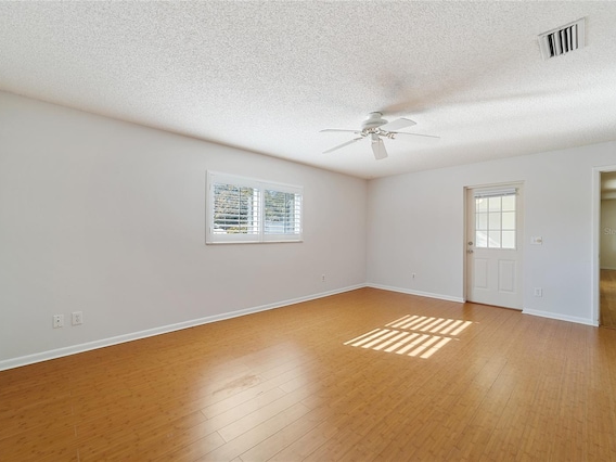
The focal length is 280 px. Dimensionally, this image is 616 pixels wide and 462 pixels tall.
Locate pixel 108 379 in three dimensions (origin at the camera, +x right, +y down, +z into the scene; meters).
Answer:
(-1.74, 1.29, 2.36)

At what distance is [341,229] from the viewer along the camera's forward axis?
6069 mm

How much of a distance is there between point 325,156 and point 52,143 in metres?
3.52

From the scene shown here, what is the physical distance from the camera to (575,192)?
4285mm

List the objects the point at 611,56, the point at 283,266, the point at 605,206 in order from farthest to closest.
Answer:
the point at 605,206 > the point at 283,266 > the point at 611,56

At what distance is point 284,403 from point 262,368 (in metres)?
0.60

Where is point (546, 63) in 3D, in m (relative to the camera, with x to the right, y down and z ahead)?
(1.74, -1.23, 2.13)

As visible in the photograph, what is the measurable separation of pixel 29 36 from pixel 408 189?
19.2ft

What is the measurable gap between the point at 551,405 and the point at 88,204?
4.52 metres

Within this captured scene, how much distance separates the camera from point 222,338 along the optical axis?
3.32 m

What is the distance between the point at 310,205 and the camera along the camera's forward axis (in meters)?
5.41

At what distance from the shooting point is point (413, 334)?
364cm

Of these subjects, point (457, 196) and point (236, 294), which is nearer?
point (236, 294)

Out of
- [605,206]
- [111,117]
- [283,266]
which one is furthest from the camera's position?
[605,206]

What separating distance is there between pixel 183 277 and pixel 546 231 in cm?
545

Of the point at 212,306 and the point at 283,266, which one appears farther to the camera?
the point at 283,266

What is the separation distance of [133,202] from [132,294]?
42.7 inches

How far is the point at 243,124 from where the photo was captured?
10.7ft

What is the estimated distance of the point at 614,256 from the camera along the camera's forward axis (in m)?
8.17

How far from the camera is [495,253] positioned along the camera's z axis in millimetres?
5098

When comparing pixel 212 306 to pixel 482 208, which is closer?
pixel 212 306

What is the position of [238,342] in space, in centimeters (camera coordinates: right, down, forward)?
(-82, 130, 323)

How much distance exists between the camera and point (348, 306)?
4.94 meters
